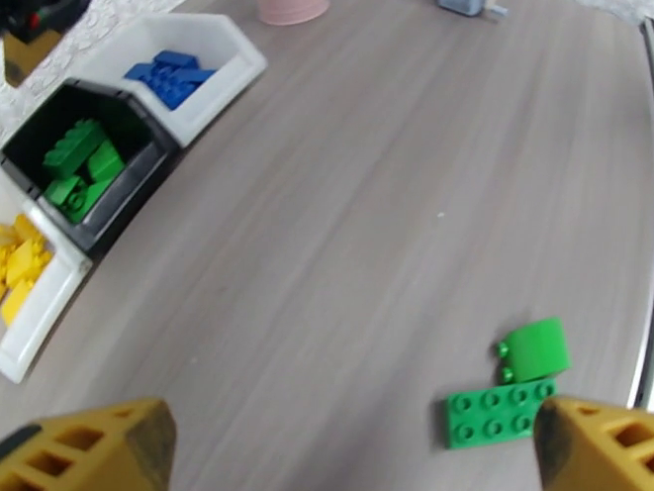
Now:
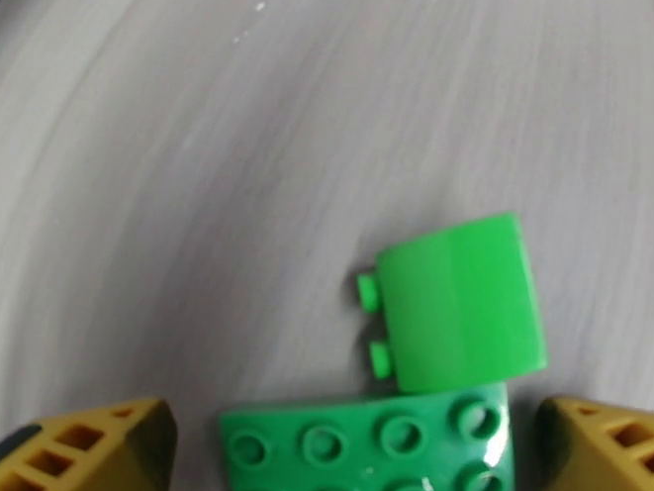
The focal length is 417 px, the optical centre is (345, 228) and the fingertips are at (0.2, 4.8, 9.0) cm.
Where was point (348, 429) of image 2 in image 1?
[501, 393]
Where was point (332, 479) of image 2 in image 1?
[494, 414]
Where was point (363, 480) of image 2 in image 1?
[505, 414]
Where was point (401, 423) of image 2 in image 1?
[519, 391]
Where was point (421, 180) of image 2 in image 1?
[520, 305]
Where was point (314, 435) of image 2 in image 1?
[489, 395]
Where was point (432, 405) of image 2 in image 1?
[530, 385]
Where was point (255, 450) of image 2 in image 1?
[466, 404]
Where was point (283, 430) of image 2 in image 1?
[476, 395]
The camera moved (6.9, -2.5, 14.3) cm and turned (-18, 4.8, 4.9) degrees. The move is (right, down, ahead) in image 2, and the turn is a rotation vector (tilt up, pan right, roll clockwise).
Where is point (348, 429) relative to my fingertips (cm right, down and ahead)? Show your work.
Same point in image 1: (501, 393)
Lens distortion: too large to triangulate
Depth by eye: about 7.7 cm
Right of the camera: about 0.1 cm
Down from the camera: about 4.1 cm
Offset = (right, down, depth) - fingertips = (0.1, 4.1, 7.7) - (0.2, 4.8, 9.0) = (-0.1, -0.7, -1.3) cm
Would the fingertips close on that exact spot? maybe
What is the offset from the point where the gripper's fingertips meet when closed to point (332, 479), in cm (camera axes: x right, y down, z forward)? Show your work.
Same point in image 1: (494, 414)
Lens distortion: small
Without the rotation = (494, 414) rotated by (18, -4.8, -4.9) degrees = (454, 259)
Shift in y = 259 - 479 = -220 px
Pixels from centre = 259 - 228 = 31 px
Depth = (focal length * move down - pixels from centre * move ahead) / shift = (417 * (-2.5) - 31 * 14.3) / (-220) = (-1042.5 - 443.3) / (-220) = -1485.8 / (-220) = 6.8 cm
Right of the camera: about -0.2 cm
Down from the camera: about 4.7 cm
Offset = (right, down, depth) - fingertips = (-0.2, 4.7, 6.8) - (0.2, 4.8, 9.0) = (-0.4, -0.1, -2.2) cm
Would the fingertips close on that exact spot? maybe
